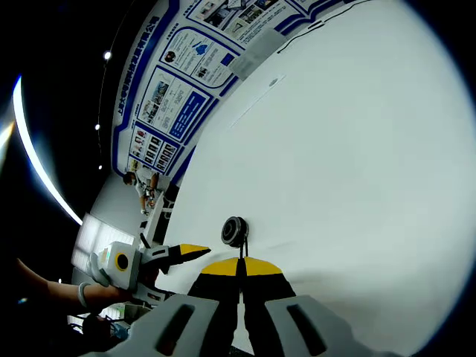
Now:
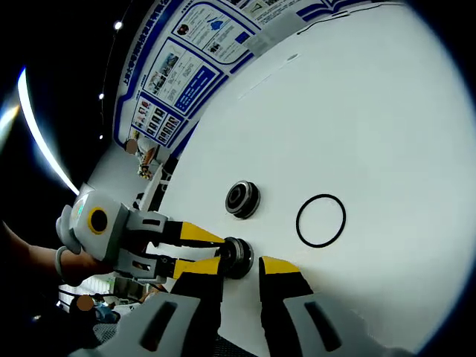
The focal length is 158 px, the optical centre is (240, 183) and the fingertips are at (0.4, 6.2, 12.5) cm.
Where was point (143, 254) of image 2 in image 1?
[155, 289]
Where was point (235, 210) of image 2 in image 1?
[229, 242]
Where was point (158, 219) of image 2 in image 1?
[163, 249]
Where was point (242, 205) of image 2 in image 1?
[234, 237]
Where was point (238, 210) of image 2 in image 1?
[231, 242]
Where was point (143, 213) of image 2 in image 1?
[151, 249]
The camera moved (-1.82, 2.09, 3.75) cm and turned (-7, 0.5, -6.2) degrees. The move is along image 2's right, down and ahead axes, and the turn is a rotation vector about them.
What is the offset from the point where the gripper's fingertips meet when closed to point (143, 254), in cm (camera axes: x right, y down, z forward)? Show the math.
Same point in image 1: (155, 289)
Lens distortion: too large to triangulate
Depth ≈ 13.6 cm
Right of the camera ≈ -10.6 cm
Down from the camera ≈ 7.7 cm
Offset = (right, down, depth) - fingertips = (-10.6, 7.7, 13.6) - (0.4, 6.2, 12.5) = (-11.0, 1.5, 1.1) cm
Between the fingers? no
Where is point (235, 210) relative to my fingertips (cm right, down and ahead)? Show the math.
Same point in image 1: (229, 242)
Lens distortion: too large to triangulate
Depth ≈ 17.1 cm
Right of the camera = (x - centre x) · depth / focal length = (235 - 240) · 17.1 / 158 = -0.5 cm
Down from the camera = (y - centre y) · depth / focal length = (210 - 183) · 17.1 / 158 = 2.9 cm
Offset = (right, down, depth) - fingertips = (-0.5, 2.9, 17.1) - (0.4, 6.2, 12.5) = (-0.9, -3.3, 4.6) cm
Between the fingers? no
